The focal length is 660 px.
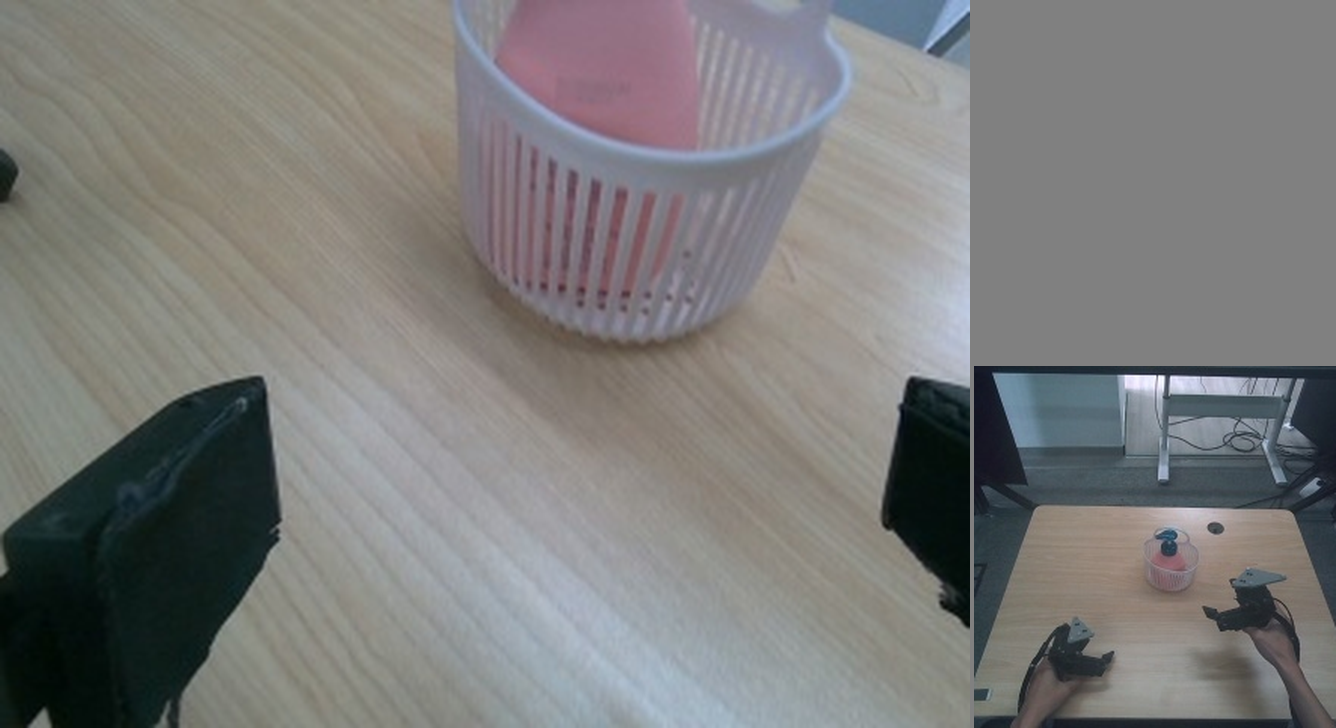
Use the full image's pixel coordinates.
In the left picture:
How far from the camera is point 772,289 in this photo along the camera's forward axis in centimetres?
25.7

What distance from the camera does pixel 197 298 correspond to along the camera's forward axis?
0.858ft

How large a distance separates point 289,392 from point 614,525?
0.120 m

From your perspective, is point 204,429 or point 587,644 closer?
point 204,429

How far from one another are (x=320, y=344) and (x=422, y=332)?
1.50 inches

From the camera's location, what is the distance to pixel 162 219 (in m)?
0.290

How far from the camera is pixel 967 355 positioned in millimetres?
236

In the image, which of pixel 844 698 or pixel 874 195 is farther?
pixel 874 195

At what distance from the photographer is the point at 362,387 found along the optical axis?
234mm

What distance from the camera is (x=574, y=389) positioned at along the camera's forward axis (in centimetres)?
23.1

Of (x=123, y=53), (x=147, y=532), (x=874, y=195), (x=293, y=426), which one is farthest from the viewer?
(x=123, y=53)

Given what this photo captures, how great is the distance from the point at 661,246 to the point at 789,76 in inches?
2.88

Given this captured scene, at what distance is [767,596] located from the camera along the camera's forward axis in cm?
18.7

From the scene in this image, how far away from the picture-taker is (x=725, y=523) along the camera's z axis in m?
0.200

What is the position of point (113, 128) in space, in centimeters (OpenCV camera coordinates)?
(-18.1, -11.5, 33.0)

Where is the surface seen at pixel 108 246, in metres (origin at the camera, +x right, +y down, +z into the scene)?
(-0.156, -0.048, 0.281)
